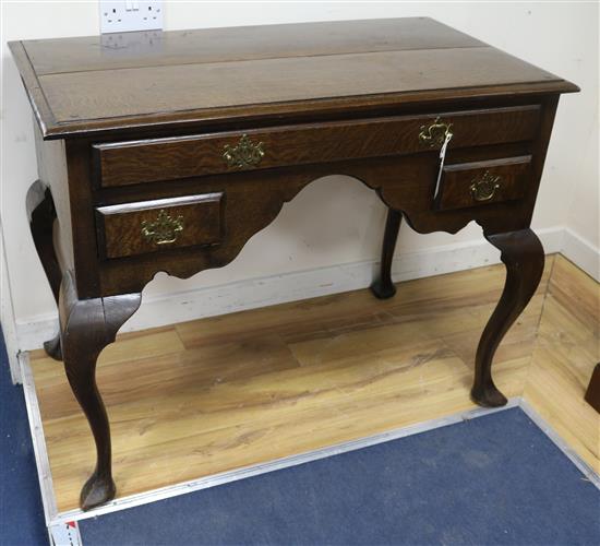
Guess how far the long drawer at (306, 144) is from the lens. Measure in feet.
7.0 feet

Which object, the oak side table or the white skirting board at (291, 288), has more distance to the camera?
The white skirting board

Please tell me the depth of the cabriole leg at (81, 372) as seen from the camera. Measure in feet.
7.1 feet

